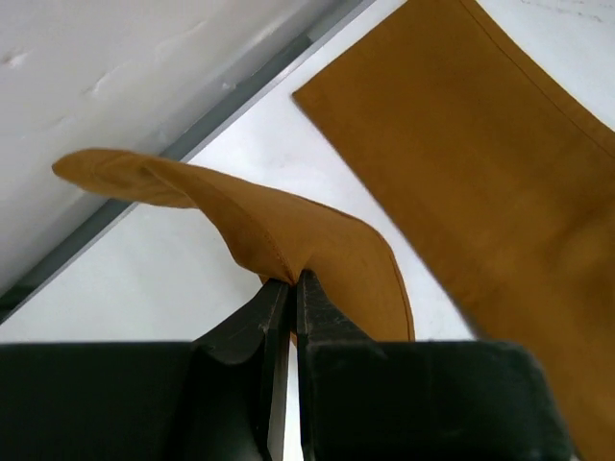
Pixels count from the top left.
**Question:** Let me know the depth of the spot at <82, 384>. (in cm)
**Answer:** 3.1 cm

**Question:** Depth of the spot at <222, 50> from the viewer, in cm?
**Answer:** 32.2 cm

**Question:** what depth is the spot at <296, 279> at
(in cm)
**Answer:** 13.0 cm

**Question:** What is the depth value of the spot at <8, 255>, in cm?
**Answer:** 36.0 cm

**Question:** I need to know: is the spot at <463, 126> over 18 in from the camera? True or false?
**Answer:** false

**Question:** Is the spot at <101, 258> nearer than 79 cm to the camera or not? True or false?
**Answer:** true

